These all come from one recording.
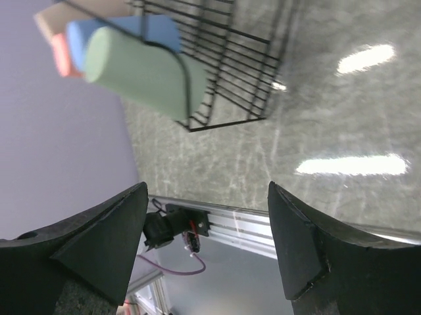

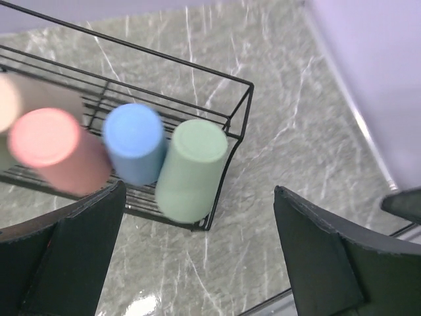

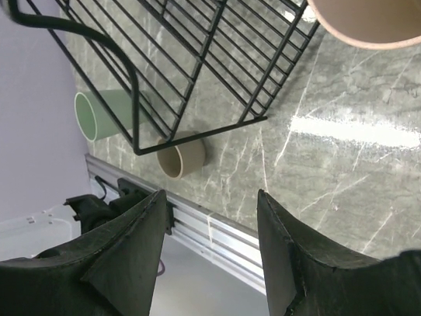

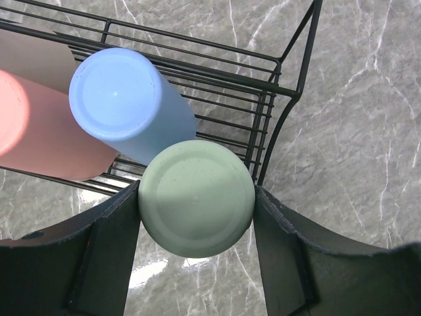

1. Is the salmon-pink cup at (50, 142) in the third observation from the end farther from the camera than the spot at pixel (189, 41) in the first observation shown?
No
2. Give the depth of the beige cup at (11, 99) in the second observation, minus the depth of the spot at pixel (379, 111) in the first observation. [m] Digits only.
-0.082
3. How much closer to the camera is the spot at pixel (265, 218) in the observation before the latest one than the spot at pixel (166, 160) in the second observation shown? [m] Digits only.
0.183
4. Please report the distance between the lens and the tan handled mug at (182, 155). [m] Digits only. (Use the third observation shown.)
0.409
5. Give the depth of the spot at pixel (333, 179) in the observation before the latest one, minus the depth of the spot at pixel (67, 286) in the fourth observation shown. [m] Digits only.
0.240
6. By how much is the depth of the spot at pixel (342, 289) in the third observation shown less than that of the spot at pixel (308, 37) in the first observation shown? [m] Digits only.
0.326
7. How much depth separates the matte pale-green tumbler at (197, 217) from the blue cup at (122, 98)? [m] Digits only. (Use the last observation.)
0.030
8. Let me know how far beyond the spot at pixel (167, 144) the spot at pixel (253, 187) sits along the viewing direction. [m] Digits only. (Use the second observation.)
0.272
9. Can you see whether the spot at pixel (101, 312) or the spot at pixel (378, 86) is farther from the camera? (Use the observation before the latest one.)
spot at pixel (378, 86)
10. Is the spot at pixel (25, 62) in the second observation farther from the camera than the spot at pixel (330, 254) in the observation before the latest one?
Yes
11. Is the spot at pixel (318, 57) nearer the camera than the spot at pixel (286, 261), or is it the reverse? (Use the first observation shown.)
spot at pixel (286, 261)
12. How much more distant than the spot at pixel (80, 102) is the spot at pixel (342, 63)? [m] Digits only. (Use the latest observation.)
0.281
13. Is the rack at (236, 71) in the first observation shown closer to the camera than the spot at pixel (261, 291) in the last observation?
No
